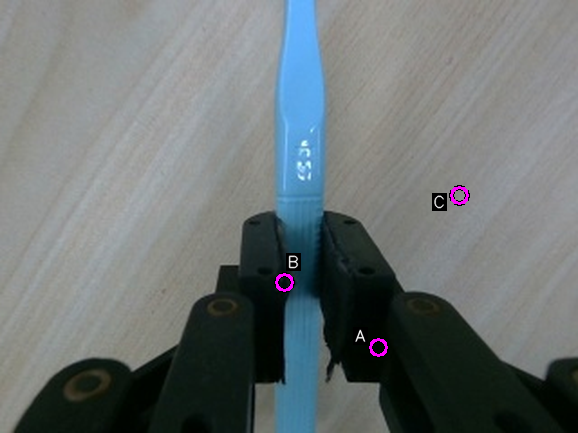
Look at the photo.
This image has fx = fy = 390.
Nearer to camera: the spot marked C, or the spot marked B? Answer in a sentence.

The spot marked B is in front.

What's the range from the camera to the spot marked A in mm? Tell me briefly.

77 mm from the camera.

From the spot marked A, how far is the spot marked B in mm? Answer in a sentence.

The distance is about 22 mm.

